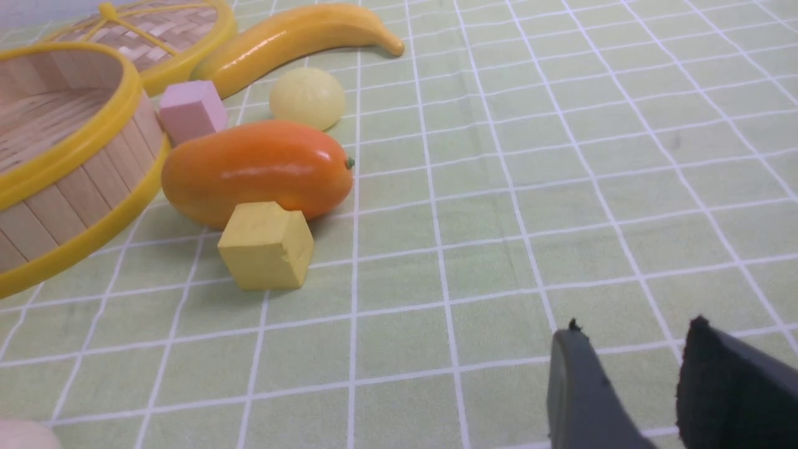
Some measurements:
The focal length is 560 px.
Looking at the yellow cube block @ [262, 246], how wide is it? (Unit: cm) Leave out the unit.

5

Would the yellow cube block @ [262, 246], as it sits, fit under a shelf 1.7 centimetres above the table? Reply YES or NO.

NO

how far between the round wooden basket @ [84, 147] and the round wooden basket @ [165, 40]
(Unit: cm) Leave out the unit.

22

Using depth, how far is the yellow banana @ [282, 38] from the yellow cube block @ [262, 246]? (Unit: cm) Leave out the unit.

26

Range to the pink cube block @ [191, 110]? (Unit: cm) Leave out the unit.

38

